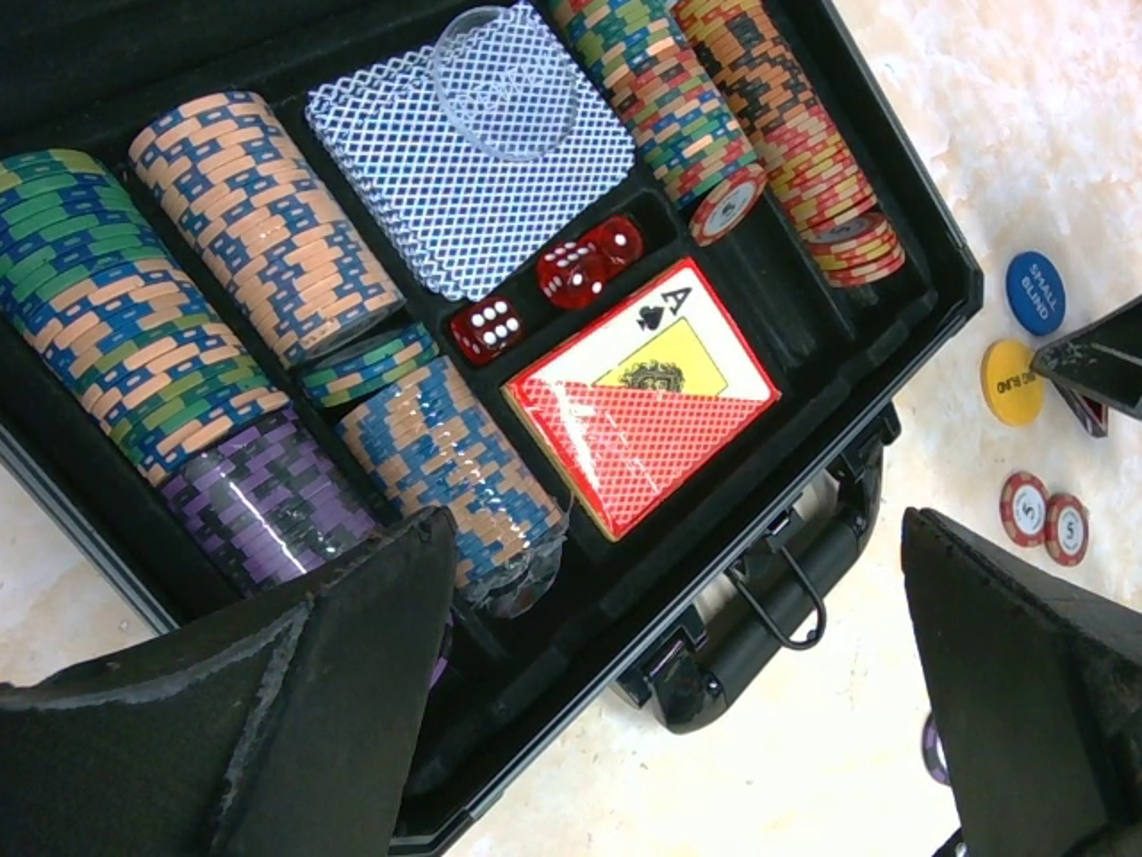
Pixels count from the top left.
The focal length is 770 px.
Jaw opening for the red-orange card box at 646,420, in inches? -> Around 2.5 in, I'd say.
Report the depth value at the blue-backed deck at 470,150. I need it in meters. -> It's about 0.253 m away.
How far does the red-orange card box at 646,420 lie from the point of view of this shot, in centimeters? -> 27.4 cm or so.
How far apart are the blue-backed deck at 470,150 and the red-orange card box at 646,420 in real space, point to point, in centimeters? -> roughly 10.8 cm
